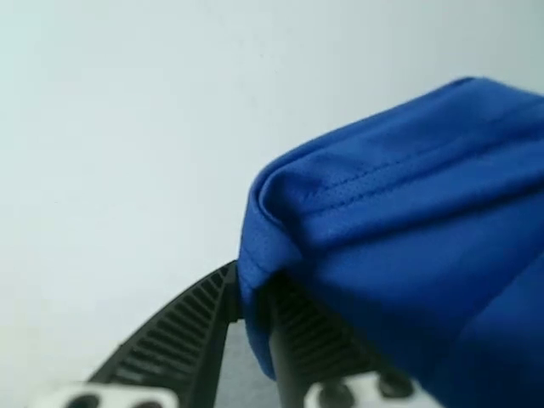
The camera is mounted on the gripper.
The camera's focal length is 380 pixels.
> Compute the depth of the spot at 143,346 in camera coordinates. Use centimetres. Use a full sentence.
The spot at 143,346 sits 9.0 centimetres from the camera.
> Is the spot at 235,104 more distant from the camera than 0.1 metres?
yes
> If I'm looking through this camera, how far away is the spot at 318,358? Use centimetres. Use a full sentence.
The range from the camera to the spot at 318,358 is 8.7 centimetres.
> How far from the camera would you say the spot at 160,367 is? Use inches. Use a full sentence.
Along the camera's viewing axis, the spot at 160,367 is 3.3 inches out.
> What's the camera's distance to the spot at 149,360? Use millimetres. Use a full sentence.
Measured from the camera, the spot at 149,360 is 86 millimetres away.
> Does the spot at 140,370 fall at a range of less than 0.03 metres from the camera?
no
